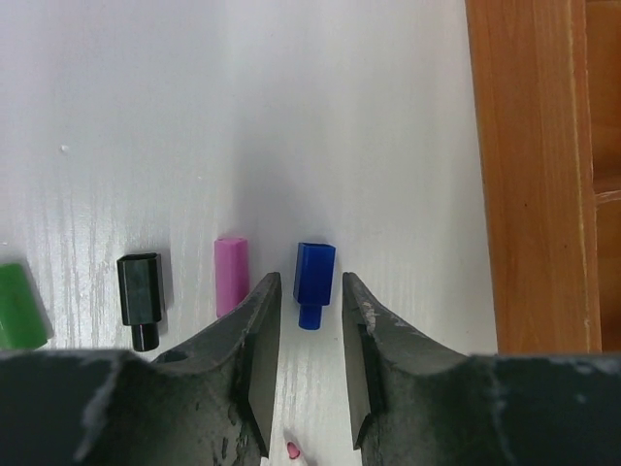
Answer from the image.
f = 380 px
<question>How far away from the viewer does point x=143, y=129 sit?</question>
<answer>Around 13.4 centimetres.</answer>
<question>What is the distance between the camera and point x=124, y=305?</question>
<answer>Around 12.9 centimetres.</answer>
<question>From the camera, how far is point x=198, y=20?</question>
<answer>Around 13.4 centimetres.</answer>
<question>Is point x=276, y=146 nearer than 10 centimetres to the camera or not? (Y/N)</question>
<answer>N.</answer>
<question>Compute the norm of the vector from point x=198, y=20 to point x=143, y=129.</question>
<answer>Around 4.4 centimetres.</answer>
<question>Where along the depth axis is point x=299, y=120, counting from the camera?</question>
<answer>Around 14.7 centimetres.</answer>
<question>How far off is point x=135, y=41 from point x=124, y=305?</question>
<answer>Around 9.1 centimetres.</answer>
